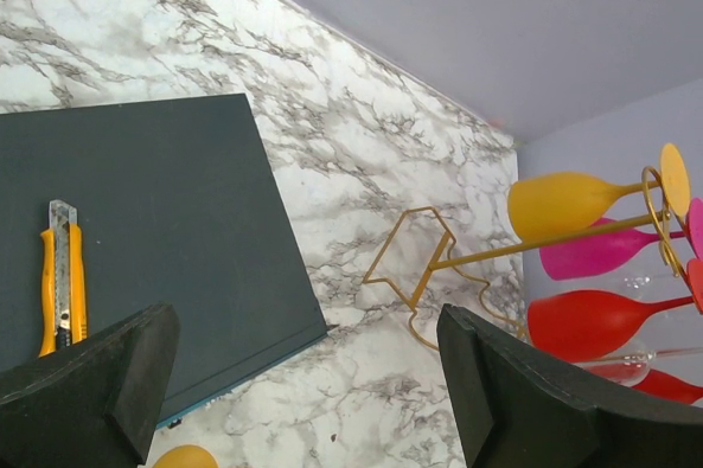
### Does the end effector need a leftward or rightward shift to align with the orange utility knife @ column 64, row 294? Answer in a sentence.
Relative to the end effector, the orange utility knife @ column 64, row 294 falls on the left.

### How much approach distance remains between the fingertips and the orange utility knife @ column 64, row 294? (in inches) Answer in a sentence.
In the gripper's forward direction, the gap from the tips to the orange utility knife @ column 64, row 294 measures 5.1 inches.

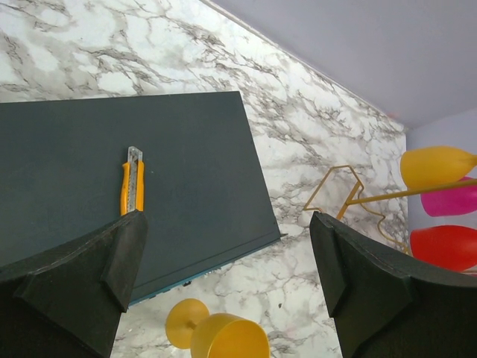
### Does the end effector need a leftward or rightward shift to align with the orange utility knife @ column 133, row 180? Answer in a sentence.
Relative to the end effector, the orange utility knife @ column 133, row 180 falls on the left.

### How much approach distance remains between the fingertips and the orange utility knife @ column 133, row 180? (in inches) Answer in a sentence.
In the gripper's forward direction, the gap from the tips to the orange utility knife @ column 133, row 180 measures 7.1 inches.

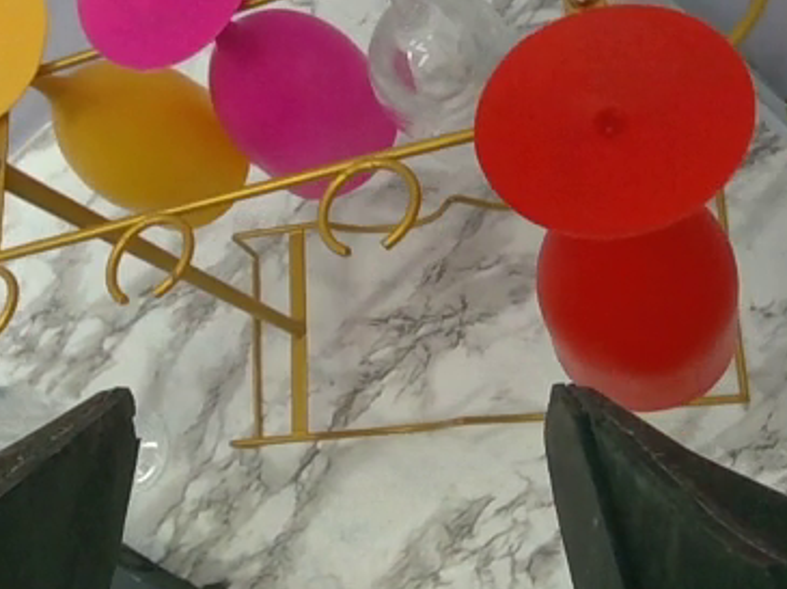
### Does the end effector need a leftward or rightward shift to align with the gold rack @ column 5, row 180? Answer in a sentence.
Relative to the end effector, the gold rack @ column 5, row 180 falls on the left.

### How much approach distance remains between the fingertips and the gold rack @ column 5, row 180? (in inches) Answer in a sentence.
In the gripper's forward direction, the gap from the tips to the gold rack @ column 5, row 180 measures 6.5 inches.

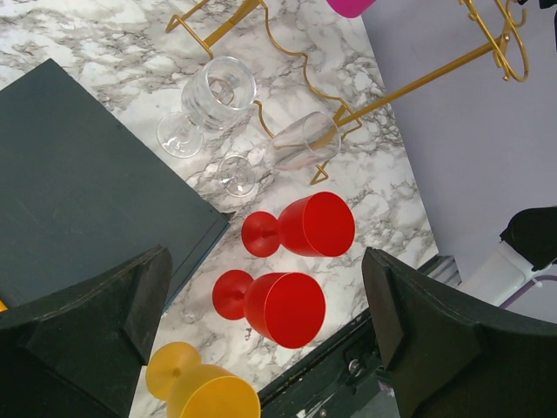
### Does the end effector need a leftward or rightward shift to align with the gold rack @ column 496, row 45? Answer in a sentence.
Relative to the end effector, the gold rack @ column 496, row 45 falls on the right.

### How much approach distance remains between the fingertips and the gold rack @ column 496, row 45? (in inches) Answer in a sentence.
In the gripper's forward direction, the gap from the tips to the gold rack @ column 496, row 45 measures 10.9 inches.

